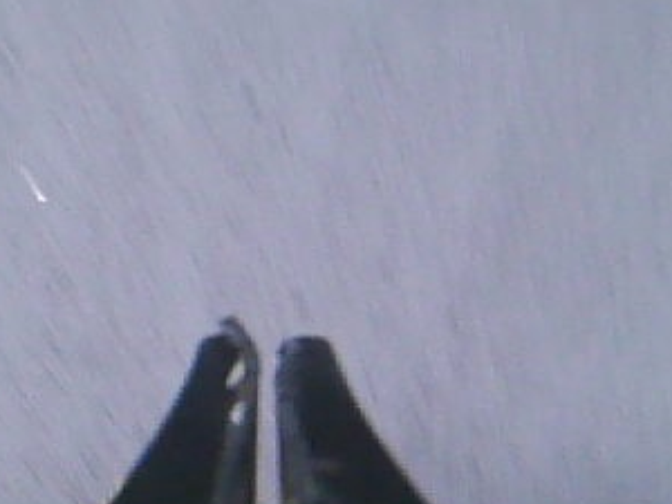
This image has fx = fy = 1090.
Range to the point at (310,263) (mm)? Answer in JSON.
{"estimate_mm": 455}
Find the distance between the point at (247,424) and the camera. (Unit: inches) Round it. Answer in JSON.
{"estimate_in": 4}
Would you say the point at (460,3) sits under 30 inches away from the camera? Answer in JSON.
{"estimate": true}
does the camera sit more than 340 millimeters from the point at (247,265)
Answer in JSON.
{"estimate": true}
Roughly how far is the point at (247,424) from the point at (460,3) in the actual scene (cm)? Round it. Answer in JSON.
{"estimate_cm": 45}
